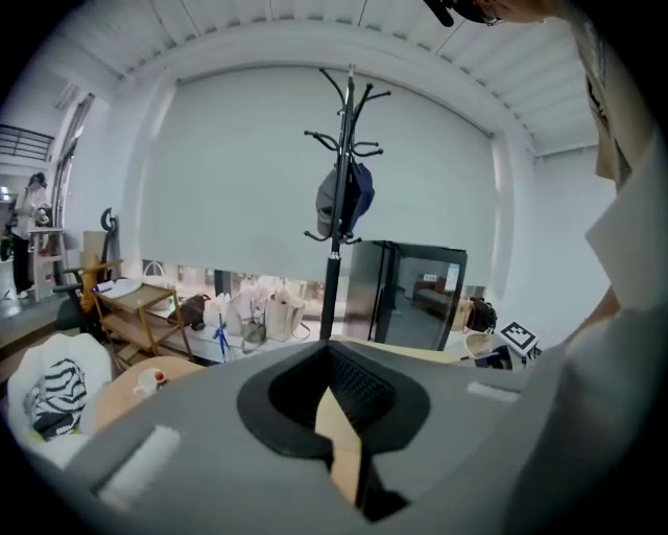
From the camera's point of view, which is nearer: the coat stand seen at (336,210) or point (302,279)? The coat stand seen at (336,210).
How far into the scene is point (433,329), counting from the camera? Around 55.4 centimetres.
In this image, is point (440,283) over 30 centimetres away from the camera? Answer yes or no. Yes.
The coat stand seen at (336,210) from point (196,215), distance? Around 109.6 centimetres.
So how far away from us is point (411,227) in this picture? Around 110.4 centimetres.
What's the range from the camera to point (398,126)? Around 97.8 centimetres.
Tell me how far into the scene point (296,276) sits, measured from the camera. Around 107.0 centimetres.
